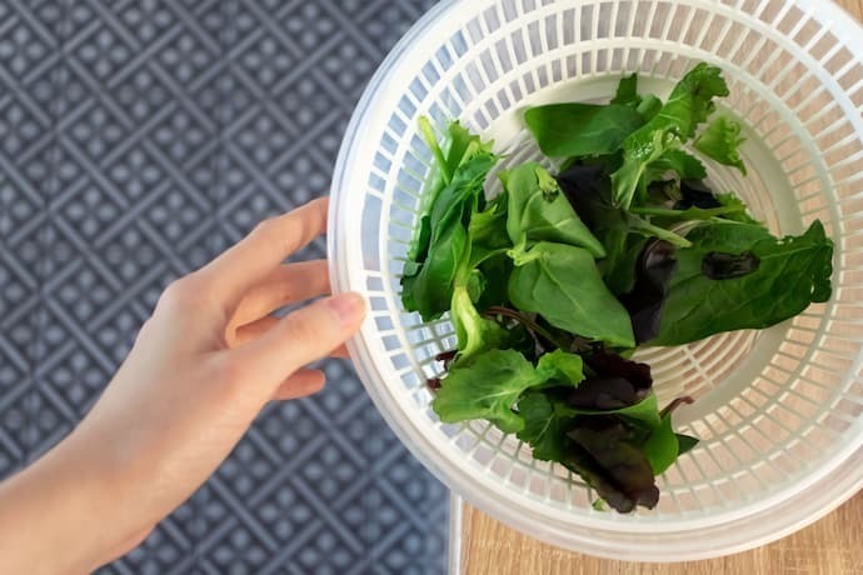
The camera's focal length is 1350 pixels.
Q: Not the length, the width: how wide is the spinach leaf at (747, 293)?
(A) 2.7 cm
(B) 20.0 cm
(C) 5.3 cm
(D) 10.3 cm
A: (C) 5.3 cm
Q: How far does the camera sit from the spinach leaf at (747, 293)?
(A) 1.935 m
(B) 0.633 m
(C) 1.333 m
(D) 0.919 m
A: (B) 0.633 m
